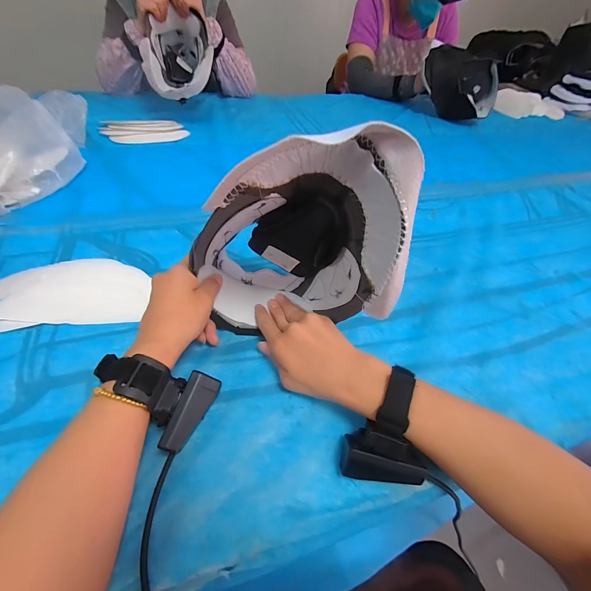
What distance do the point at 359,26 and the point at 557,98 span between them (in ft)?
2.954

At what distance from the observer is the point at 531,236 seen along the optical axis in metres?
0.586

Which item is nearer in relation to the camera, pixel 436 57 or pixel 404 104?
pixel 436 57

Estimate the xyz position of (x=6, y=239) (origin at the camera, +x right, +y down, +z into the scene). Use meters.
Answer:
(-0.434, -0.084, 0.447)

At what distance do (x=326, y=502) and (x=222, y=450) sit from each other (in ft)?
0.343

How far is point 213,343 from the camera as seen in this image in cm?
34.2

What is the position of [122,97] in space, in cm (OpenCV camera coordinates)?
(-52.4, -60.0, 90.2)

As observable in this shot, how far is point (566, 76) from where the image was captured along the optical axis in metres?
1.293

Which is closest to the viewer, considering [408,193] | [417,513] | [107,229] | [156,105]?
[408,193]

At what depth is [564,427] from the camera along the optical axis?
32.5cm

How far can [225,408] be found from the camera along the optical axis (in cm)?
30.8

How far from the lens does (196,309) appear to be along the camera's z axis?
0.302 metres

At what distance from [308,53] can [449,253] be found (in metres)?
2.098

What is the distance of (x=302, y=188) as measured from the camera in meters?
0.259

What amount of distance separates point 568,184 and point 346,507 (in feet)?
3.134

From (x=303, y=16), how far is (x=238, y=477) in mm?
2468

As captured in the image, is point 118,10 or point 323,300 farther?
point 118,10

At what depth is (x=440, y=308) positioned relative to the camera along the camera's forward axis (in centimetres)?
42.5

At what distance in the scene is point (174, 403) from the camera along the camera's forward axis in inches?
10.50

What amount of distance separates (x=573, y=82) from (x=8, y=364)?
2.045 m

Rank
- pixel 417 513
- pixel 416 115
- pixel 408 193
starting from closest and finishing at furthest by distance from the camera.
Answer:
pixel 408 193 < pixel 417 513 < pixel 416 115

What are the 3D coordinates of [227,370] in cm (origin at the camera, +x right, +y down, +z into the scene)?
(-7.7, 8.5, 33.8)

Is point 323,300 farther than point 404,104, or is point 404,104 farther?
point 404,104
